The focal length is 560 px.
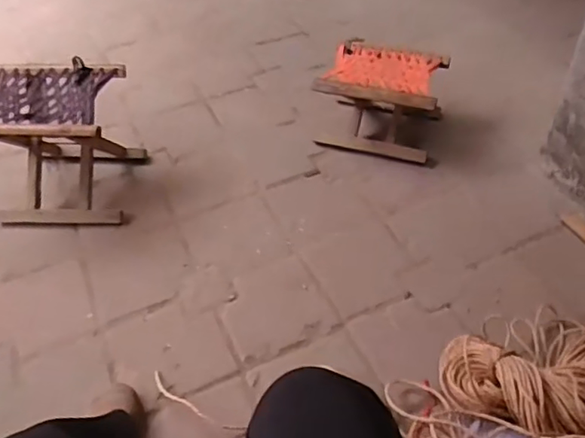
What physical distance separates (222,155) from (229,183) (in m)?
0.12

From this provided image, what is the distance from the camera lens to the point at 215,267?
117.8cm

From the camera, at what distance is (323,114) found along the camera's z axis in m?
1.51

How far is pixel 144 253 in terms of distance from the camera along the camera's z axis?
4.026 ft

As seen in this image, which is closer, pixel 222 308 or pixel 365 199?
pixel 222 308

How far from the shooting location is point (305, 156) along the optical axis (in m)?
1.41

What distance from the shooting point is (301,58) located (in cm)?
180.3

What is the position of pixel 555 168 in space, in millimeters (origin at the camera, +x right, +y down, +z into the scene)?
(646, -125, 1338)

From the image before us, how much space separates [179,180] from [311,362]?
61.3cm

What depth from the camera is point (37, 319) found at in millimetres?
1119

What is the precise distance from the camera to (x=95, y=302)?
1.15 metres

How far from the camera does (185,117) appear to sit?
157.0 cm

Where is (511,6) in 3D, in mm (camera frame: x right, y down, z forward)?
(780, -759, 1951)

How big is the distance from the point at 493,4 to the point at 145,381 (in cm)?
174.5

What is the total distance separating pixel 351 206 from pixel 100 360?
619mm

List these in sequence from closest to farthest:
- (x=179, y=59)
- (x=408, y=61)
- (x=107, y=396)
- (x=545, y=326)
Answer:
(x=107, y=396) → (x=545, y=326) → (x=408, y=61) → (x=179, y=59)

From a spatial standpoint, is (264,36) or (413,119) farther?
(264,36)

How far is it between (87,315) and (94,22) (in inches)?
49.70

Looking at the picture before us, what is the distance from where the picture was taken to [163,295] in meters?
1.14

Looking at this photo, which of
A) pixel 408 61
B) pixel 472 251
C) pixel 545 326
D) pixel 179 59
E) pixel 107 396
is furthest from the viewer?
pixel 179 59

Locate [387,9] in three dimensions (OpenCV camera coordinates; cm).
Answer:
(35.3, -77.7, 205.4)

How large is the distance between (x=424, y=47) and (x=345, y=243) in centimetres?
98.8

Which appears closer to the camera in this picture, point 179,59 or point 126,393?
point 126,393
